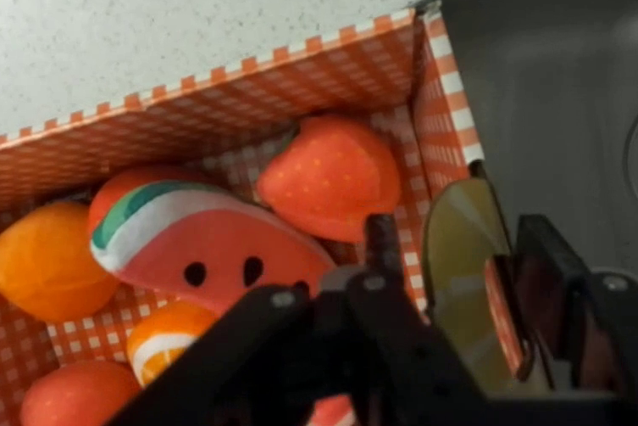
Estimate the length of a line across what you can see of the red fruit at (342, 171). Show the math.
Actual size ≈ 4.6 cm
Edge pixels: (299, 229), (373, 132)
Size in pixels = sqrt((373 - 299)^2 + (229 - 132)^2) = 122 px
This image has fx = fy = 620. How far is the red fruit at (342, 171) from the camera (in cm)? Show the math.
Distance = focal length * actual size / size in pixels = 620 * 4.6 / 122 = 23.4 cm
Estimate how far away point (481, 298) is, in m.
0.160
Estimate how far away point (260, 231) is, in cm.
22.9
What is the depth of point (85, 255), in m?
0.277
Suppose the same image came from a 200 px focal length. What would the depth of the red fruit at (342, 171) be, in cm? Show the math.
Distance = focal length * actual size / size in pixels = 200 * 4.6 / 122 = 7.5 cm
